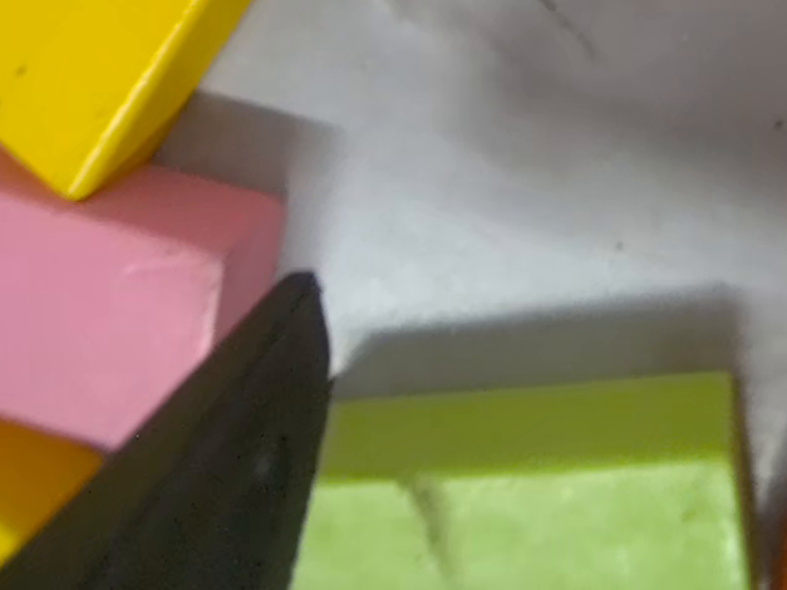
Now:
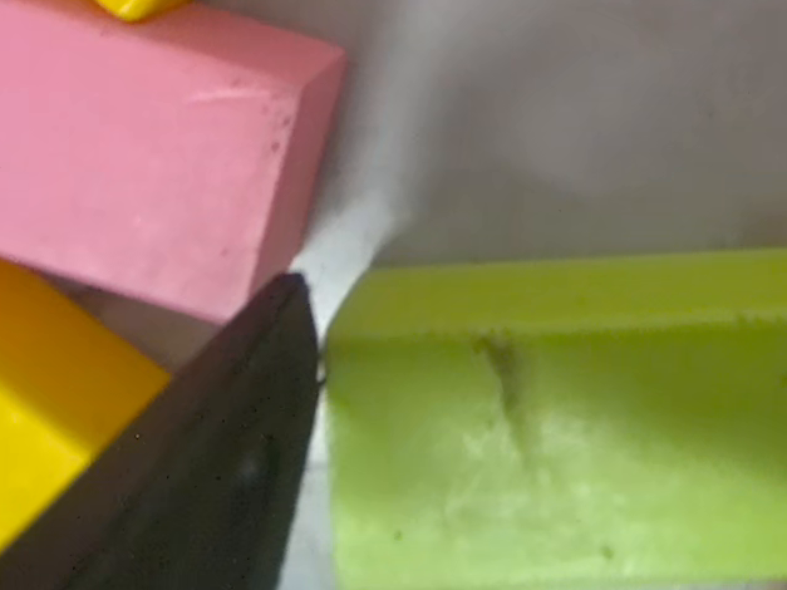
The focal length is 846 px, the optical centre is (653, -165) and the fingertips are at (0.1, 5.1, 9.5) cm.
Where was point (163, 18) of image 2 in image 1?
[107, 194]
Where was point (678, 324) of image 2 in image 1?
[582, 462]
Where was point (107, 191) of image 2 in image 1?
[69, 353]
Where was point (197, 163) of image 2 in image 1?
[141, 326]
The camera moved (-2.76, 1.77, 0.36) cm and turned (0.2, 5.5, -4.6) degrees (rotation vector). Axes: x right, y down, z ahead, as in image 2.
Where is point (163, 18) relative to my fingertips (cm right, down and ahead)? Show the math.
In image 1: (107, 194)
Lens distortion: small
Corrected for the turn = (107, 194) rotated by (-0.2, -5.5, 4.6) degrees = (-47, 172)
Disparity in x = -47 - 163 = -210 px
Pixels from centre = -47 - 653 = -700 px
Depth = (focal length * move right - pixels from centre * move ahead) / disparity = (846 * (-2.76) - (-700) * 0.36) / (-210) = (-2334.96 - (-252)) / (-210) = -2082.96 / (-210) = 9.9 cm
Right of the camera = (x - centre x) * depth / focal length = (163 - 653) * 9.9 / 846 = -5.7 cm
Down from the camera = (y - centre y) * depth / focal length = (18 - (-165)) * 9.9 / 846 = 2.1 cm
Offset = (right, down, depth) - fingertips = (-5.7, 2.1, 9.9) - (0.1, 5.1, 9.5) = (-5.8, -3.0, 0.4) cm
Between the fingers? no
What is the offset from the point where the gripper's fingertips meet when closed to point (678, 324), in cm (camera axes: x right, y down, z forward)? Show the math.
In image 1: (582, 462)
Lens distortion: small
Corrected for the turn = (582, 462) rotated by (-0.2, -5.5, 4.6) degrees = (448, 465)
Disparity in x = 448 - 678 = -230 px
Pixels from centre = 448 - 653 = -205 px
Depth = (focal length * move right - pixels from centre * move ahead) / disparity = (846 * (-2.76) - (-205) * 0.36) / (-230) = (-2334.96 - (-73.8)) / (-230) = -2261.16 / (-230) = 9.8 cm
Right of the camera: about 0.3 cm
Down from the camera: about 5.3 cm
Offset = (right, down, depth) - fingertips = (0.3, 5.3, 9.8) - (0.1, 5.1, 9.5) = (0.2, 0.2, 0.3) cm
Between the fingers? yes
